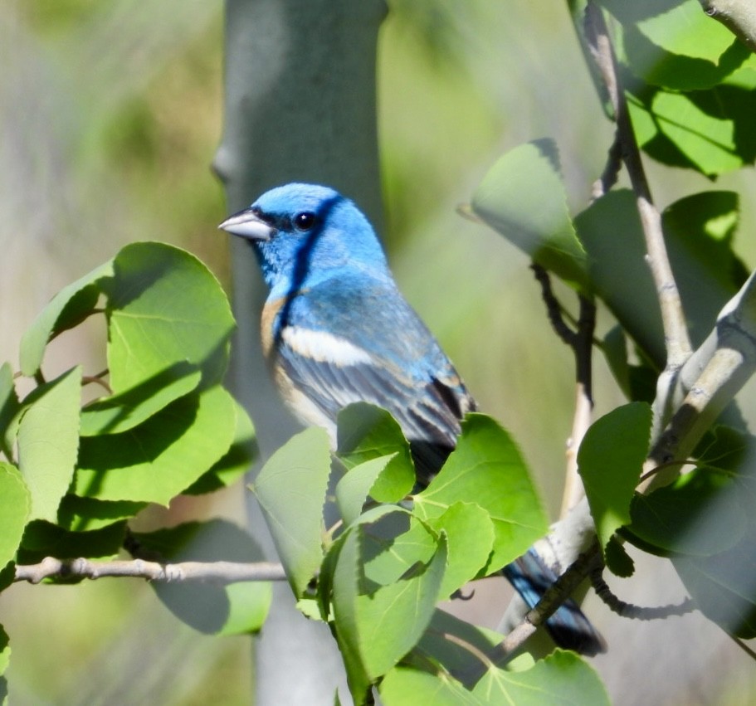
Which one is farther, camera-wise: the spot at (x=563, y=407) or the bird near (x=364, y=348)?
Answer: The spot at (x=563, y=407) sits farther back.
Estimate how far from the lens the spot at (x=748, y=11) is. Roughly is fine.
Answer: The spot at (x=748, y=11) sits about 249 mm away.
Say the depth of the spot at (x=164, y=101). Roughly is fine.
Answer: About 467 mm.
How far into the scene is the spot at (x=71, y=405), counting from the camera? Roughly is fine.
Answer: It's about 252 mm away.
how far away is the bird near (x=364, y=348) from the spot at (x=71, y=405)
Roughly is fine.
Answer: Around 126 mm.
